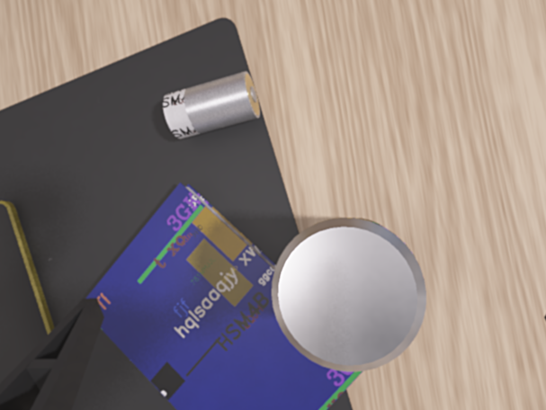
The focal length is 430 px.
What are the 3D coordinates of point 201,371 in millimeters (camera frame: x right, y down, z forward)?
(-51, 118, 307)

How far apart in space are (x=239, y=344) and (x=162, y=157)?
152 millimetres

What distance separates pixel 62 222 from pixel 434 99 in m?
0.301

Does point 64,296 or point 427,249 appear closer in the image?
point 427,249

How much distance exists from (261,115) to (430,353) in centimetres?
20.4

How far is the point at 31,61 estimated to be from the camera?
0.368m

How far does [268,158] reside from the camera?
1.041 ft

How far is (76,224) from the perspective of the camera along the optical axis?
35.1cm

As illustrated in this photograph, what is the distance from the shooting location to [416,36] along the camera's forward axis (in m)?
0.299

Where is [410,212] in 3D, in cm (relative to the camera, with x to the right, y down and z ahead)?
(9.5, 0.5, 29.6)

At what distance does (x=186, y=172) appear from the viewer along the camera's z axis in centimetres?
33.1

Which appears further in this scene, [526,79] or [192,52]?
[192,52]

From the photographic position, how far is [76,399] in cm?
34.6

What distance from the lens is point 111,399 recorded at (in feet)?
1.114

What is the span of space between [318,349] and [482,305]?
0.510 ft

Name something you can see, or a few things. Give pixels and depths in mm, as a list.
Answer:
- battery (211, 105): 294 mm
- book (209, 320): 307 mm
- phone (13, 295): 353 mm
- can (349, 294): 182 mm

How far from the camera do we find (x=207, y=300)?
0.308 m
